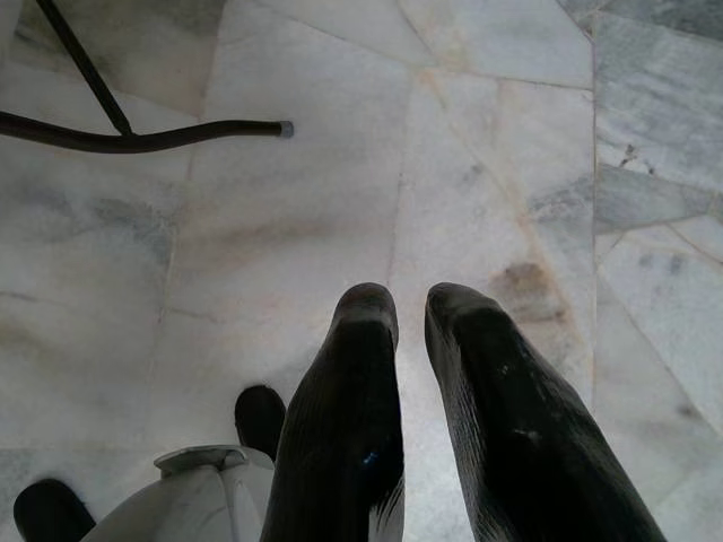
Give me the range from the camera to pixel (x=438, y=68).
73.9 centimeters

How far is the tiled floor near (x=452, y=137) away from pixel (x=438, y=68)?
12.2 centimeters

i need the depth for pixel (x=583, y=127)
73.9 centimeters

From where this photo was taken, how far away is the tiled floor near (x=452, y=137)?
71.6 centimeters

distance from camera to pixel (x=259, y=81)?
70.6 centimeters

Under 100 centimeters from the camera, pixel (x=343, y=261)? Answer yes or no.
yes

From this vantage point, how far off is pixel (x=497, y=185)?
70.6 centimeters

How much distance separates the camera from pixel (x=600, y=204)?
71.4 centimeters

